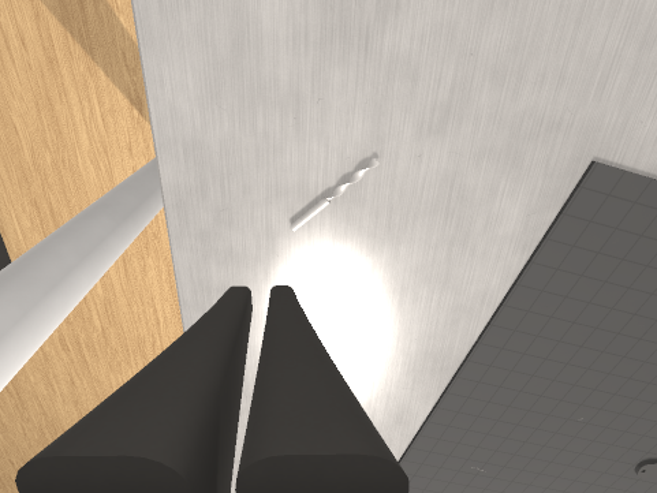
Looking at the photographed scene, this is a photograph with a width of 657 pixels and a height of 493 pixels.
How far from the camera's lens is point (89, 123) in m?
0.976

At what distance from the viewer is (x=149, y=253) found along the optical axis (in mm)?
1189

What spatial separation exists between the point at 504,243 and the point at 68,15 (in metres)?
1.139

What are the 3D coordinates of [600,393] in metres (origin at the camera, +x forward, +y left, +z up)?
(0.330, -0.219, -0.119)

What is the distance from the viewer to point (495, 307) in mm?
283

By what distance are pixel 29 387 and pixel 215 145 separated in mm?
1829

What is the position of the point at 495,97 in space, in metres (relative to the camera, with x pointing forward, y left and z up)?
(0.211, -0.092, 0.084)

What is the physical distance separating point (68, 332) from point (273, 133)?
1523 mm

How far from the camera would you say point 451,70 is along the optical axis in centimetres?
20.2

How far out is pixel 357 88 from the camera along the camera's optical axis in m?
0.202

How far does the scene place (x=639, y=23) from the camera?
7.84 inches

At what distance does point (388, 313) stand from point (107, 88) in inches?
41.16

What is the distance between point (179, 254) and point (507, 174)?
0.217 metres

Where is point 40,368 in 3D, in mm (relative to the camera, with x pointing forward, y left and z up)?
(1403, 1166, -489)

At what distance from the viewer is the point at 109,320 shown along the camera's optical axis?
1.311 m

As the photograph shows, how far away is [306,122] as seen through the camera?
0.209 metres

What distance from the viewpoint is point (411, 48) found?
7.68 inches
